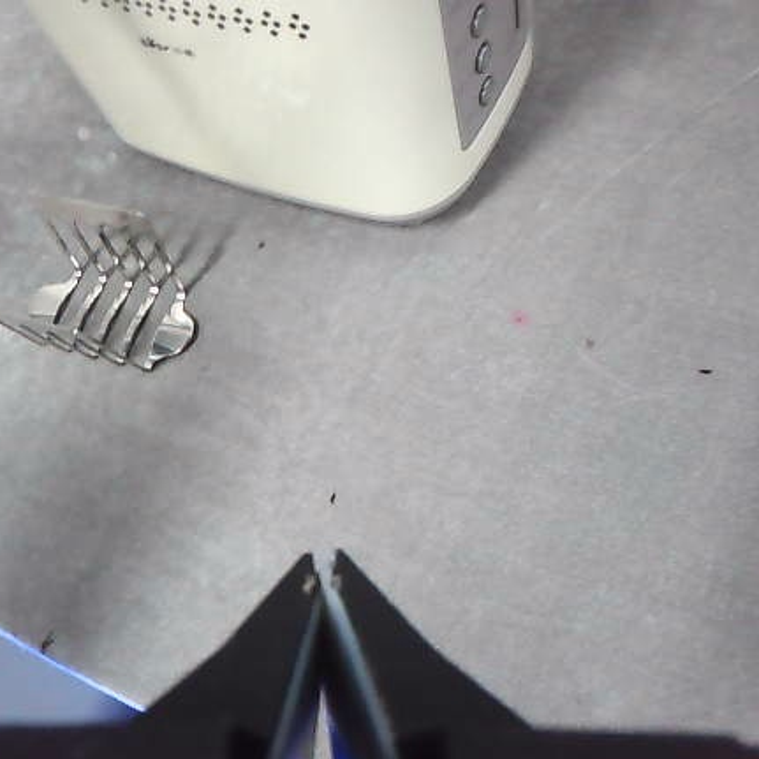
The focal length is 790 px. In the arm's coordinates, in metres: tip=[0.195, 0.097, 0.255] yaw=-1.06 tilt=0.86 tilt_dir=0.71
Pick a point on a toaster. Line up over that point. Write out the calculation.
Toaster: pixel (354, 106)
Spot straight below the gripper: (445, 744)
Error right in the picture: about -0.017 m
Error up in the picture: about 0.258 m
Picture right, in the arm's axes = (cos(yaw), sin(yaw)) = (cos(-1.06), sin(-1.06)) = (0.489, -0.872)
Picture up, in the arm's axes = (-sin(yaw), cos(yaw)) = (0.872, 0.489)
Move = error right * picture right + error up * picture up = -0.017 * (0.489, -0.872) + 0.258 * (0.872, 0.489) = (0.217, 0.141) m
Goal = tip + move = (0.195, 0.097) + (0.217, 0.141) = (0.412, 0.238) m
Length of the move = sqrt(0.217^2 + 0.141^2) = 0.259 m
Lined up before the move (within 0.02 m)? 0.259 >= 0.02, so no
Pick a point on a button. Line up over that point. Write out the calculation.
Button: pixel (483, 57)
Spot straight below the gripper: (445, 744)
Error right in the picture: about 0.041 m
Error up in the picture: about 0.291 m
Picture right, in the arm's axes = (cos(yaw), sin(yaw)) = (cos(-1.06), sin(-1.06)) = (0.489, -0.872)
Picture up, in the arm's axes = (-sin(yaw), cos(yaw)) = (0.872, 0.489)
Move = error right * picture right + error up * picture up = 0.041 * (0.489, -0.872) + 0.291 * (0.872, 0.489) = (0.274, 0.107) m
Goal = tip + move = (0.195, 0.097) + (0.274, 0.107) = (0.469, 0.204) m
Length of the move = sqrt(0.274^2 + 0.107^2) = 0.294 m
Lined up before the move (within 0.02 m)? 0.294 >= 0.02, so no
